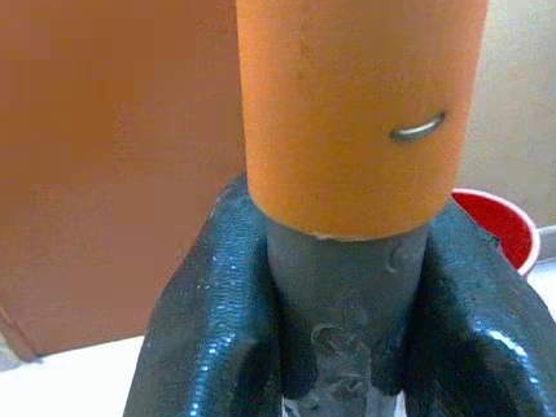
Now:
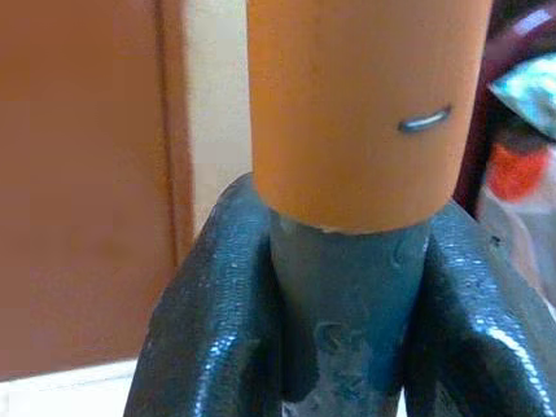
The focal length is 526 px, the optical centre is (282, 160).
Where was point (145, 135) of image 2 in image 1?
hidden
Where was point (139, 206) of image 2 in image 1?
hidden
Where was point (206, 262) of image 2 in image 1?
on the gripper
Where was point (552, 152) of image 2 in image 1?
out of view
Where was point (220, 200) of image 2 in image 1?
on the gripper
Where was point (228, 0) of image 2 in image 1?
out of view
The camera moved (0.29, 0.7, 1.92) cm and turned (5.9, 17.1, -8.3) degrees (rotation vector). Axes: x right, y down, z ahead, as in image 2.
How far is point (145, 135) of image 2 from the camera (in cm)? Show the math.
Match in image 1: hidden, so can't triangulate
Depth ≈ 89.8 cm
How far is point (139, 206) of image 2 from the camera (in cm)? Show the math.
Match in image 1: hidden, so can't triangulate
Depth ≈ 94.9 cm
